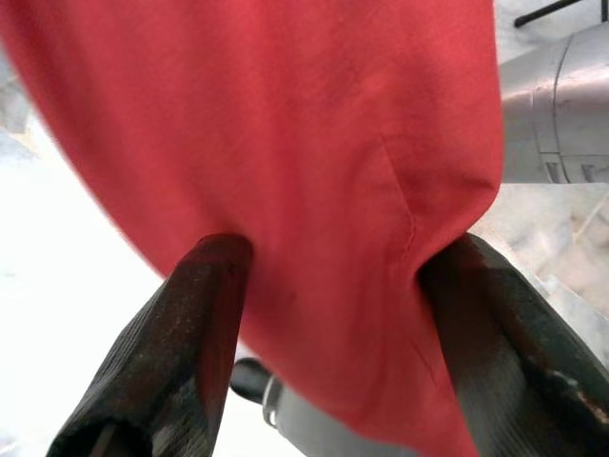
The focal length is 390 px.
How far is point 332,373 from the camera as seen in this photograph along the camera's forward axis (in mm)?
109

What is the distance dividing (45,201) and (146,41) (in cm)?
70.1

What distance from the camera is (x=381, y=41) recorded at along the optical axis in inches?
2.62

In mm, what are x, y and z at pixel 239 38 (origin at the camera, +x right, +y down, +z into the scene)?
(-13, -36, 72)

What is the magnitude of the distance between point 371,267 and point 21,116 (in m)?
0.799

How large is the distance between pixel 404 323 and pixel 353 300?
0.044 ft

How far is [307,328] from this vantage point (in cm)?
10.4

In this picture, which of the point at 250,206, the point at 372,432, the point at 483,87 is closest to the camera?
the point at 483,87

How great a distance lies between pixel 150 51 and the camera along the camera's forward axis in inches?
3.04

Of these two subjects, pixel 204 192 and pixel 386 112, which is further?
pixel 204 192

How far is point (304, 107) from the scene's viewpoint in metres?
0.077

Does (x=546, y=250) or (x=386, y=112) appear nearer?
(x=386, y=112)

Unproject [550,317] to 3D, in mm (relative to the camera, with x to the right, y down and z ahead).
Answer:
(39, 14, 62)

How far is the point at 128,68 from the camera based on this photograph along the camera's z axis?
81mm

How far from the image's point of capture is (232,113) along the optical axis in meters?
0.080

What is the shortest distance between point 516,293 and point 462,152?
2.7 cm

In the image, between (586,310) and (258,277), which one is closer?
(258,277)

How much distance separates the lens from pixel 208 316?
64 millimetres

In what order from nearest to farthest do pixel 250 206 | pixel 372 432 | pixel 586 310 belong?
1. pixel 250 206
2. pixel 372 432
3. pixel 586 310

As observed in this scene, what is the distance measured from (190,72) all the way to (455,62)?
50 mm

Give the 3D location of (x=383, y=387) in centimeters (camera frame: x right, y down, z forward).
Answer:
(2.1, 4.3, 10.5)

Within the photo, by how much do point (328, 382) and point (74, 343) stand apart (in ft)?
2.123

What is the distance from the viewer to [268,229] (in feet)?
0.307
